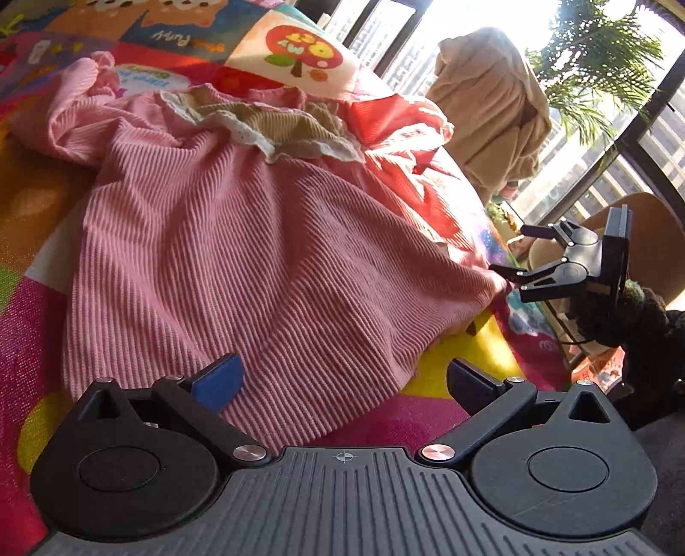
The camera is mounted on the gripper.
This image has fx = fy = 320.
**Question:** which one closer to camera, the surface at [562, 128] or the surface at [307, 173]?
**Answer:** surface at [307, 173]

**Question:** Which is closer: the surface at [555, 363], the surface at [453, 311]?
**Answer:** surface at [453, 311]

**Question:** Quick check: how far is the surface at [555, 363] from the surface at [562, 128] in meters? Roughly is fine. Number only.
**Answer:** 1.80

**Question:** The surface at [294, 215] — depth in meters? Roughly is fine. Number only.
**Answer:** 0.23

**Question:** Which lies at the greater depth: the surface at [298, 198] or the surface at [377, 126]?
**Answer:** surface at [377, 126]

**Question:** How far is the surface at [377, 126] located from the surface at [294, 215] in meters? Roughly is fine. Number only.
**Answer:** 0.25

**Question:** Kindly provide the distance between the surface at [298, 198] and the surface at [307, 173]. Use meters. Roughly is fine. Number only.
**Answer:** 0.04

